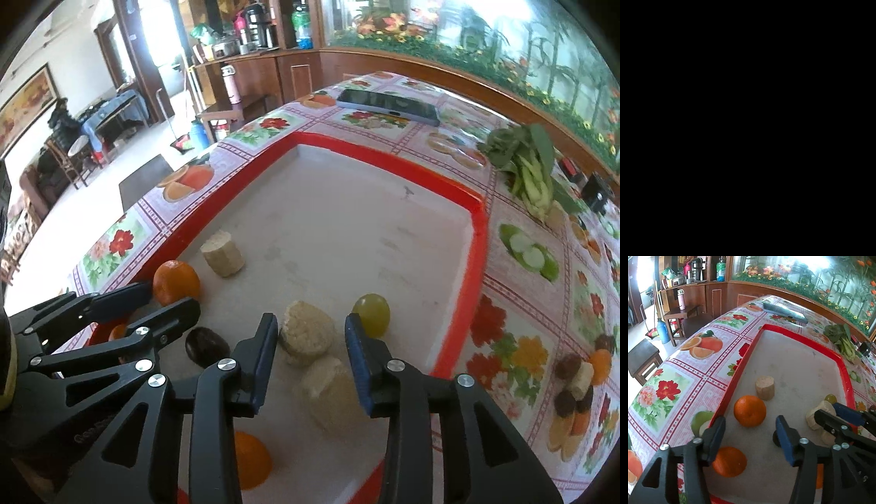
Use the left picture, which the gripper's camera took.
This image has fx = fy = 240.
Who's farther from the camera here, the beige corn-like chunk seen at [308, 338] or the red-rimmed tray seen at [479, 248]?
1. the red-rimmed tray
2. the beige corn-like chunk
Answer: 1.
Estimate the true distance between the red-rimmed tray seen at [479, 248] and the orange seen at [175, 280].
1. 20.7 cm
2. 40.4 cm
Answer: 1.
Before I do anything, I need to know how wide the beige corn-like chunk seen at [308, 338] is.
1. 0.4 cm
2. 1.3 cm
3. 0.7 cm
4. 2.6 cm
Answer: 4.
